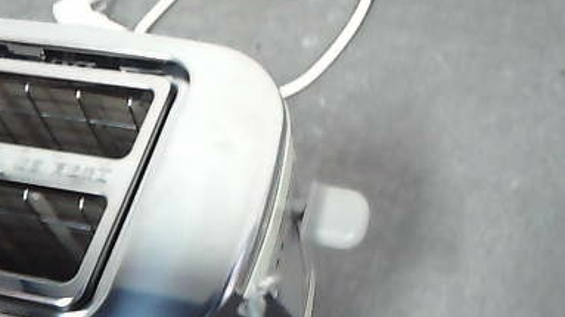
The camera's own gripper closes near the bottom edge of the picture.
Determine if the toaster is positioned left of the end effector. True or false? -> True
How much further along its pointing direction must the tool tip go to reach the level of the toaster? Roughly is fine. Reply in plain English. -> That'd be 0.14 metres.
